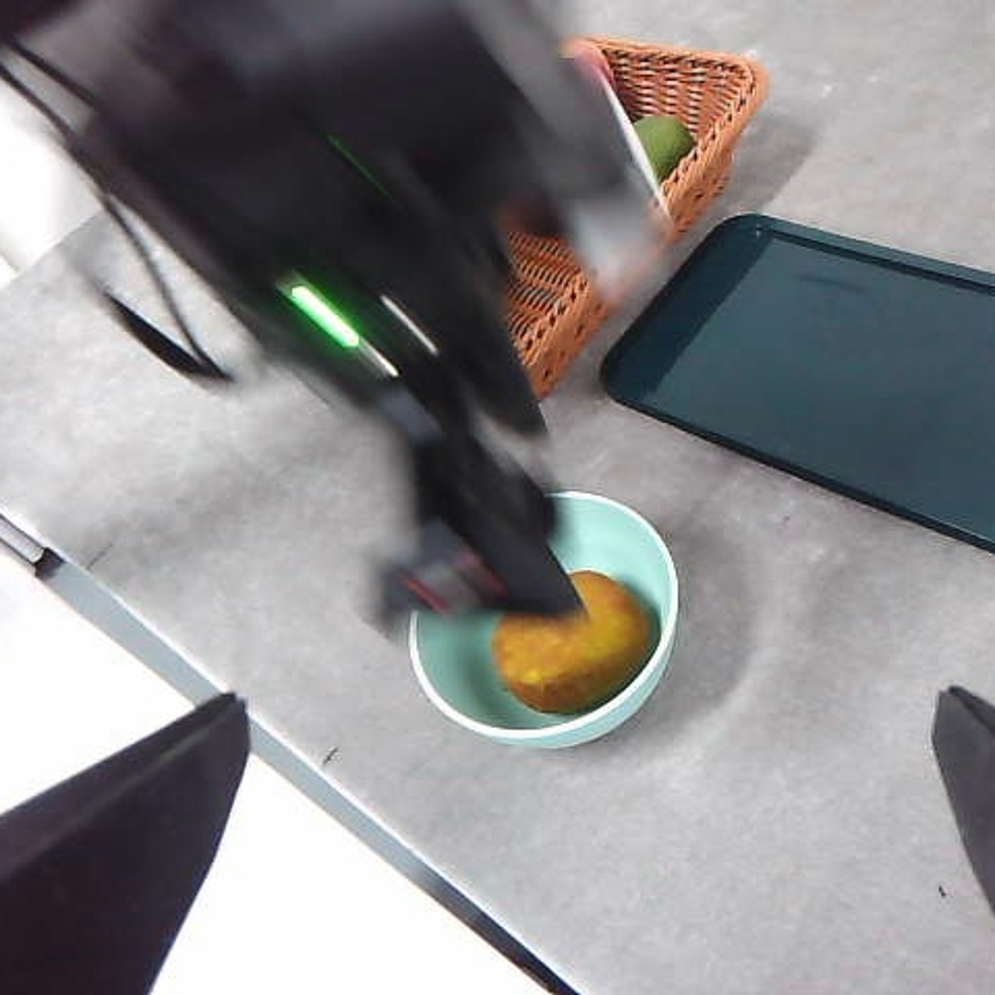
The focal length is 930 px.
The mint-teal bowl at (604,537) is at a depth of 43.9 centimetres.
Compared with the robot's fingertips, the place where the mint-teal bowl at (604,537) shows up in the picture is higher.
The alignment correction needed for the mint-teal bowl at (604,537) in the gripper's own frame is 0.6 centimetres right and 10.6 centimetres down.
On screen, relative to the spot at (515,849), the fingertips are higher.
